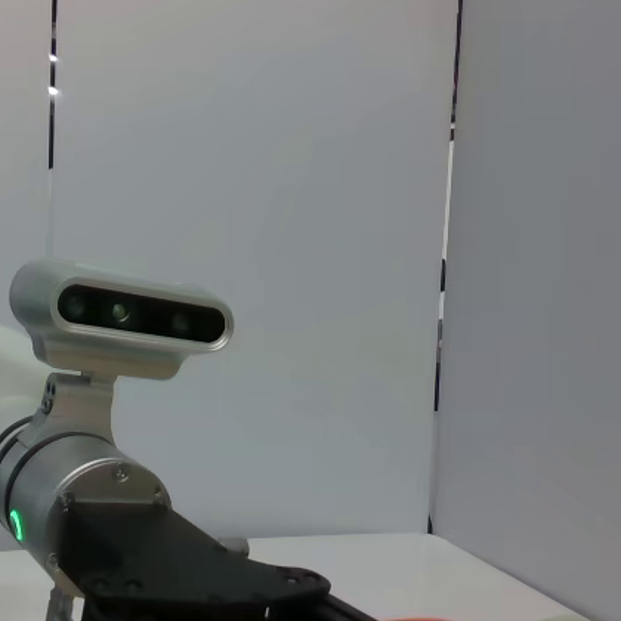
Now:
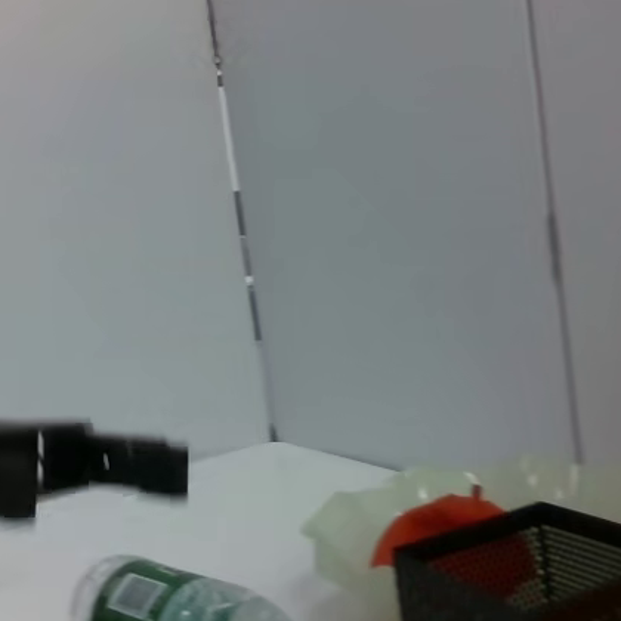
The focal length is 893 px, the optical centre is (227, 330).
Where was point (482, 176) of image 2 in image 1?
out of view
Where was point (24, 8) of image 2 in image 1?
[277, 45]
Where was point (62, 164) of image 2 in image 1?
[279, 201]
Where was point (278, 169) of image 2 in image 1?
[496, 246]
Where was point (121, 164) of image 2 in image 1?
[336, 211]
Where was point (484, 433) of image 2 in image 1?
out of view
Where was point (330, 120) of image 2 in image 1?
[565, 210]
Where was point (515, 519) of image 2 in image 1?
out of view
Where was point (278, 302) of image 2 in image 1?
[465, 380]
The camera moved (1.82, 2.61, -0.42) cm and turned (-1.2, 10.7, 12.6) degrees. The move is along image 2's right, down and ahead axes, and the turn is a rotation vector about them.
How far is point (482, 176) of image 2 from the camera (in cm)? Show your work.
In image 1: out of view, so can't triangulate
Depth ≈ 65.2 cm
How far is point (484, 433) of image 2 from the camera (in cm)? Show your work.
In image 1: out of view, so can't triangulate
Depth ≈ 70.0 cm
